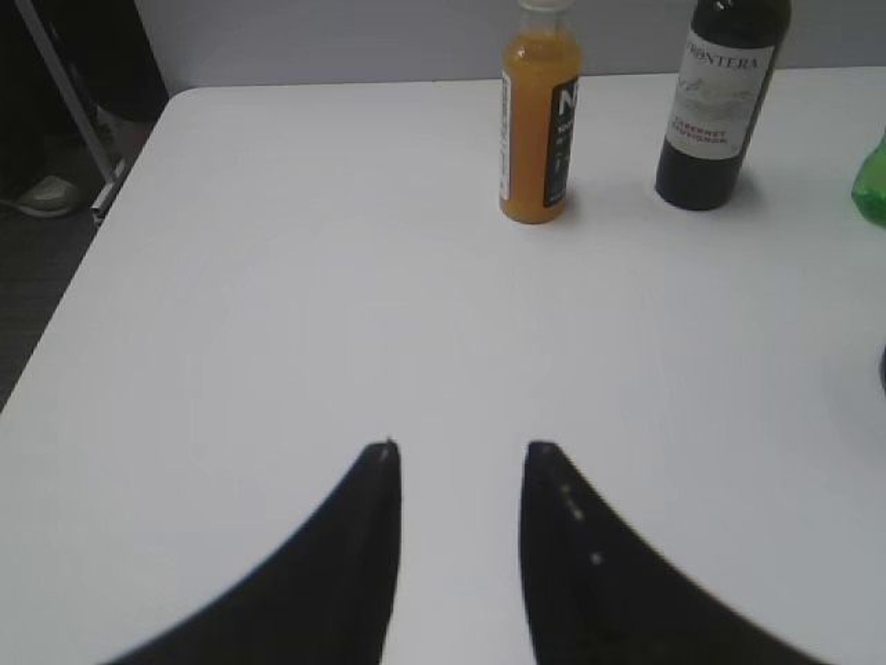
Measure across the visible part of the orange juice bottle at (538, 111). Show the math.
Physical size: about 4.9 cm
Endpoints: (502, 109), (575, 114)
Apparent size = sqrt((575 - 502)^2 + (114 - 109)^2) = 73 px
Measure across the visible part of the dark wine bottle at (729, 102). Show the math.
Physical size: about 5.6 cm
Endpoints: (676, 90), (760, 110)
Apparent size = sqrt((760 - 676)^2 + (110 - 90)^2) = 86 px
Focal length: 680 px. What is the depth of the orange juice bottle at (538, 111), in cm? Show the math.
Depth = focal length * physical size / apparent size = 680 * 4.9 / 73 = 45.6 cm
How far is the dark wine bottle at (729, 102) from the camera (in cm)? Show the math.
Depth = focal length * physical size / apparent size = 680 * 5.6 / 86 = 44.3 cm
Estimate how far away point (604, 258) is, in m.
0.48
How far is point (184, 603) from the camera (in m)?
0.32
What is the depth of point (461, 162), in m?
0.56
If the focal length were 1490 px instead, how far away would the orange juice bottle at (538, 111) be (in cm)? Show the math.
Depth = focal length * physical size / apparent size = 1490 * 4.9 / 73 = 100.0 cm
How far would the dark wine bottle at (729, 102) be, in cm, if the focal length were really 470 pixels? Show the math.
Depth = focal length * physical size / apparent size = 470 * 5.6 / 86 = 30.6 cm
